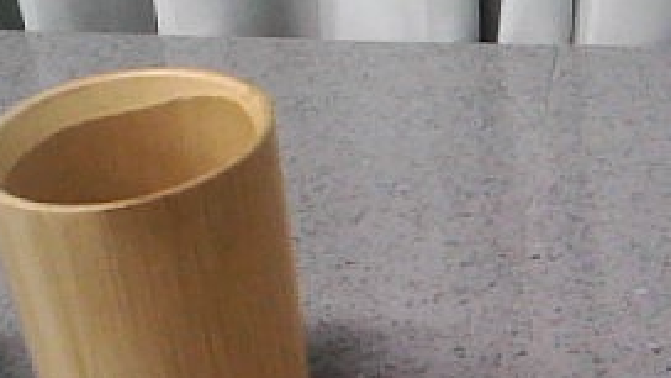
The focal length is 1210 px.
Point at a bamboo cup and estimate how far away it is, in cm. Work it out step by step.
Position in the image: (136, 250)
Opposite edges: (30, 351), (294, 268)
Size in pixels = sqrt((294 - 30)**2 + (351 - 268)**2) = 277 px
Actual size ~ 7.6 cm
Depth = focal length * actual size / size in pixels = 1210 * 7.6 / 277 = 33.2 cm
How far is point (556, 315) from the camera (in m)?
0.473
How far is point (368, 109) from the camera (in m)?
0.620
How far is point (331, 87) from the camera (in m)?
0.643
